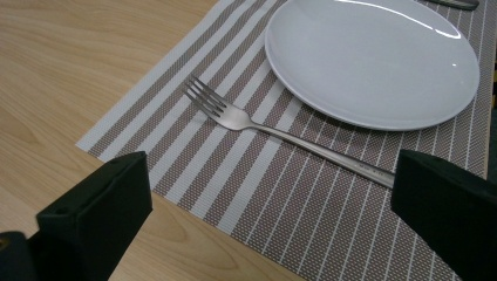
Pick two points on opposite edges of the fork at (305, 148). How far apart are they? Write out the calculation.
Real span ≈ 18.4 cm
Edge pixels: (183, 89), (374, 182)
Span in pixels = √((374 − 183)² + (182 − 89)²) = 212 px
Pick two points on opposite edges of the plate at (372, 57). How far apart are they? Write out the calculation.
Real span ≈ 19.4 cm
Edge pixels: (271, 65), (477, 65)
Span in pixels = 477 − 271 = 206 px
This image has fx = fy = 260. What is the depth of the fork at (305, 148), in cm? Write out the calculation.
Distance = focal length × real span ÷ span in pixels = 260 × 18.4 ÷ 212 = 22.6 cm
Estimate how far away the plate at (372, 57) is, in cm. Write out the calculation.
Distance = focal length × real span ÷ span in pixels = 260 × 19.4 ÷ 206 = 24.5 cm
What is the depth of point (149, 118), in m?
0.226
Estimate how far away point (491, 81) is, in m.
0.251
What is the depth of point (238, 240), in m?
0.175
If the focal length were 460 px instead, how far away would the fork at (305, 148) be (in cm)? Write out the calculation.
Distance = focal length × real span ÷ span in pixels = 460 × 18.4 ÷ 212 = 39.9 cm
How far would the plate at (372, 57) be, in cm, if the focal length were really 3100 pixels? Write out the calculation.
Distance = focal length × real span ÷ span in pixels = 3100 × 19.4 ÷ 206 = 291.9 cm
